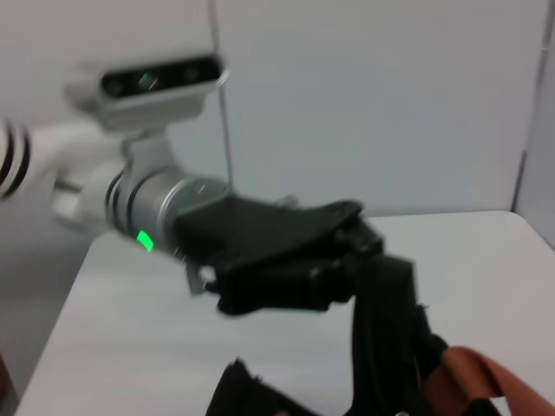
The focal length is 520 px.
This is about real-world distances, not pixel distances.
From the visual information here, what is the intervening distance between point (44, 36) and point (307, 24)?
0.302 m

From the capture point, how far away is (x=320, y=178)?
2.376ft

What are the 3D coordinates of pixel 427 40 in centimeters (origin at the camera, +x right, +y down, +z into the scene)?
(17.3, -20.3, 63.3)

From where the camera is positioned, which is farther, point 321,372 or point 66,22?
point 66,22

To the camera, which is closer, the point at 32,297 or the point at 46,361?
the point at 46,361

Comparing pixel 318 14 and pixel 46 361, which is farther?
pixel 318 14

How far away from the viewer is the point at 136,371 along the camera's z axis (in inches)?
19.53

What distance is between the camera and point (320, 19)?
0.615m

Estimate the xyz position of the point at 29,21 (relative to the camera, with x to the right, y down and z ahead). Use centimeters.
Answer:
(-28.6, -21.3, 59.8)

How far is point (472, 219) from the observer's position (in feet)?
2.374

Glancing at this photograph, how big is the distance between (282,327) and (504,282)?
26.1 centimetres

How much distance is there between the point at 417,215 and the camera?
0.751 metres

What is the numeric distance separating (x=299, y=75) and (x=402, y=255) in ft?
0.839

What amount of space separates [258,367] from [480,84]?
1.451ft

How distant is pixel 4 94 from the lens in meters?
0.641

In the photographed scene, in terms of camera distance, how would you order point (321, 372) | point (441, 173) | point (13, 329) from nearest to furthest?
point (321, 372)
point (441, 173)
point (13, 329)

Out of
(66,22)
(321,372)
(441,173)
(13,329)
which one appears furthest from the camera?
(13,329)

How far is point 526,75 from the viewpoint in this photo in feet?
2.170

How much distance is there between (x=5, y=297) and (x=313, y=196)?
49.3 centimetres

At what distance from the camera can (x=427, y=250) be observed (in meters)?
0.660

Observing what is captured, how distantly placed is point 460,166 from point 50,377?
0.555 metres

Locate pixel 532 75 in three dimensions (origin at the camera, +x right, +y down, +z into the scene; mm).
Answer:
(311, -167, 662)

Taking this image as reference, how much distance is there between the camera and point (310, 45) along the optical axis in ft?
2.067
